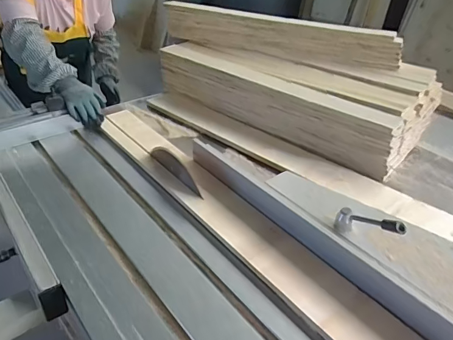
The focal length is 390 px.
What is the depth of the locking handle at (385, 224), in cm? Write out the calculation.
Edges: (333, 223), (405, 225)
Real size ≈ 13.0 cm
Apparent size = √((405 - 333)² + (225 - 223)²) = 72 px
Depth = focal length × real size / apparent size = 390 × 13.0 / 72 = 70.4 cm
